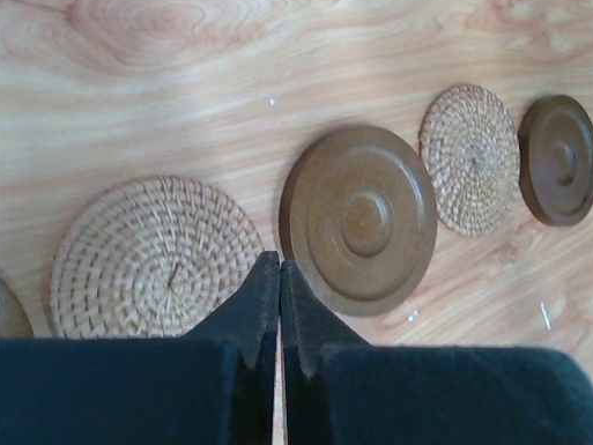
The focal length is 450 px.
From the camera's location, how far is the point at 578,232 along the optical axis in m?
0.408

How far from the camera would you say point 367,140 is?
25.7 cm

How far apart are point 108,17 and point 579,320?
0.437m

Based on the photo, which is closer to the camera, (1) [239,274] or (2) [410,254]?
(1) [239,274]

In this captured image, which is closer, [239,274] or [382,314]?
[239,274]

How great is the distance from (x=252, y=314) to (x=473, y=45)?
309mm

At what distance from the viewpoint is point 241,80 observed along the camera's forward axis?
227 mm

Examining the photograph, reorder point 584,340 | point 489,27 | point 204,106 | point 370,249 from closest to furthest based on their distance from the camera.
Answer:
point 204,106
point 370,249
point 489,27
point 584,340

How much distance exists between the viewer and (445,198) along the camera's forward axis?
304 millimetres

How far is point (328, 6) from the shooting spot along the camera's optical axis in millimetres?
256

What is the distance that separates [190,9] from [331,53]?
85 mm

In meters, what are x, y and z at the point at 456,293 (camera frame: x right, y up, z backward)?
(0.111, -0.049, -0.319)

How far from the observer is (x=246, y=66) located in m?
0.229

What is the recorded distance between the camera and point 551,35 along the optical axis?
383 millimetres

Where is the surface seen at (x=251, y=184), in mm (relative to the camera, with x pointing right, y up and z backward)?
(-23, 20, -231)

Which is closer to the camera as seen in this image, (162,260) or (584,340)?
(162,260)

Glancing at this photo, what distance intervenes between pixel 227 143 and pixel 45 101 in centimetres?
8.2

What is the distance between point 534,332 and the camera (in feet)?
1.218

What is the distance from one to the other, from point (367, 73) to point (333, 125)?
0.043m

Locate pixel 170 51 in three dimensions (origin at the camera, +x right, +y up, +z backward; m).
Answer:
(-0.059, 0.080, -0.207)

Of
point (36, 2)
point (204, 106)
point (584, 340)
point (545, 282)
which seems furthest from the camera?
point (584, 340)

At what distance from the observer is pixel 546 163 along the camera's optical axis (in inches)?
14.36

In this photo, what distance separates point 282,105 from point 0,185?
5.42 inches
